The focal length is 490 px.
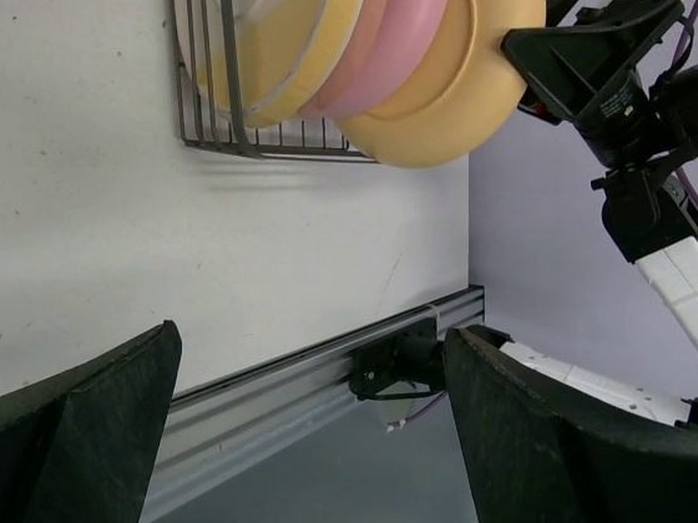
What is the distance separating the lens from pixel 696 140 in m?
0.391

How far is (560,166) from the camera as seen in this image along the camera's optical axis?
31.39 inches

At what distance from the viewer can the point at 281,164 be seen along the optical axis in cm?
50.5

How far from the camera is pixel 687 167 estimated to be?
0.697 meters

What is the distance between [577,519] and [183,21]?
0.410 meters

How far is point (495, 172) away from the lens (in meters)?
0.864

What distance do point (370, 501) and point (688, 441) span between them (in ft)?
2.217

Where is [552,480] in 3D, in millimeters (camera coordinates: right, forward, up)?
(32, 77, -35)

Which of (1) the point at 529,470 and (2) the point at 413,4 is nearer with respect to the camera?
(1) the point at 529,470

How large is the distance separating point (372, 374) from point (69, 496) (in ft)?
1.848

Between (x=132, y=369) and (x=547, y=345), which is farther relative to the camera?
(x=547, y=345)

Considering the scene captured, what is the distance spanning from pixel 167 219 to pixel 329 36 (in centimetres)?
21.8

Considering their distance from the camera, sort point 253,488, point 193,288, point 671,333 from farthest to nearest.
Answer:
1. point 671,333
2. point 253,488
3. point 193,288

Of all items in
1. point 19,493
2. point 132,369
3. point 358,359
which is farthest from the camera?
point 358,359

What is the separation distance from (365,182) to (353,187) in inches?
0.99

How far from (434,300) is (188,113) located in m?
0.492

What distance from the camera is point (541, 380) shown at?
10.0 cm

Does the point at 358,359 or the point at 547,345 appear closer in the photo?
the point at 358,359

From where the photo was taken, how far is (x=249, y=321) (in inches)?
19.05

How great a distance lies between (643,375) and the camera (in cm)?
76.2

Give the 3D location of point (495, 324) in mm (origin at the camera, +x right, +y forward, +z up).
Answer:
(269, 905, -116)

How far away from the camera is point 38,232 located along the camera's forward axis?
1.082ft

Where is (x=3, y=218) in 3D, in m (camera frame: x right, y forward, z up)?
(-0.230, 0.313, 0.029)
